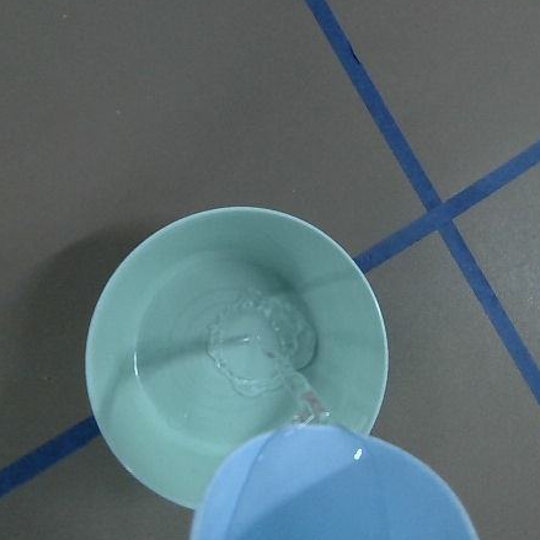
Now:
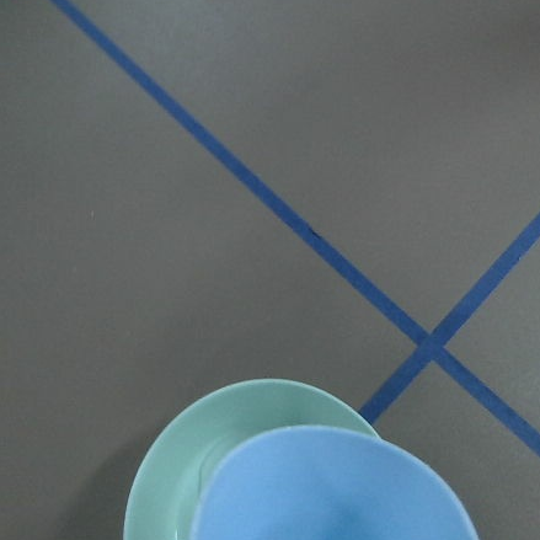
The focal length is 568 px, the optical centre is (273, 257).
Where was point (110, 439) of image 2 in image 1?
[82, 226]
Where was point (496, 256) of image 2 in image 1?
[535, 138]
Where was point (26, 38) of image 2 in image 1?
out of view
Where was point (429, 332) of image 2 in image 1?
[443, 201]
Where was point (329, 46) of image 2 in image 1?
out of view
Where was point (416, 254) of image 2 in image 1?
[456, 112]
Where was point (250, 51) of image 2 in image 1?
out of view
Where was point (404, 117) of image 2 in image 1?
out of view
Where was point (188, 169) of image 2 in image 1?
out of view
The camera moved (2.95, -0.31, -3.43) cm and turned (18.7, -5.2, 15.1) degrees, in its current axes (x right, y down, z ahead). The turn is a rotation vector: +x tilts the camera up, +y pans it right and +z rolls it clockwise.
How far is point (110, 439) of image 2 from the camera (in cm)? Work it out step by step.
Match in image 1: (82, 226)
Lens distortion: small
With the camera's turn undone = (82, 226) rotated by (-18.7, 5.2, -15.1) degrees = (153, 458)
Parallax in x = 153 − 110 = 43 px
Pixels from centre = 153 − 273 = -120 px
Depth = (focal length × move right − pixels from centre × move ahead) / parallax = (568 × 2.95 − (-120) × (-3.43)) / 43 = (1675.6 − 411.6) / 43 = 1264 / 43 = 29.4 cm
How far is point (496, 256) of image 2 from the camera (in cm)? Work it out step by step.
Match in image 1: (535, 138)
Lens distortion: small
With the camera's turn undone = (535, 138) rotated by (-18.7, 5.2, -15.1) degrees = (573, 251)
Parallax in x = 573 − 496 = 77 px
Pixels from centre = 573 − 273 = 300 px
Depth = (focal length × move right − pixels from centre × move ahead) / parallax = (568 × 2.95 − 300 × (-3.43)) / 77 = (1675.6 − (-1029)) / 77 = 2704.6 / 77 = 35.1 cm
